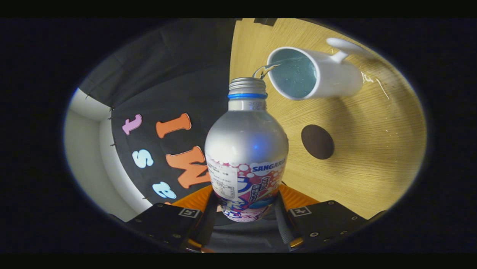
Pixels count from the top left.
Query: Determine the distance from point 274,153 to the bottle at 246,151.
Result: approx. 1.9 centimetres
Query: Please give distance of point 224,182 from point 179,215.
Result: approx. 4.6 centimetres
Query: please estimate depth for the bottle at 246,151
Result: approx. 7.3 centimetres
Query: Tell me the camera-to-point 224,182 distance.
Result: approx. 8.6 centimetres
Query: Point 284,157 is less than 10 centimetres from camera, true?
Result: yes
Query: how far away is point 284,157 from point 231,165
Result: approx. 3.9 centimetres
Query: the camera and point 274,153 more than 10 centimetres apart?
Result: no
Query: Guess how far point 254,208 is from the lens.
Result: approx. 9.6 centimetres
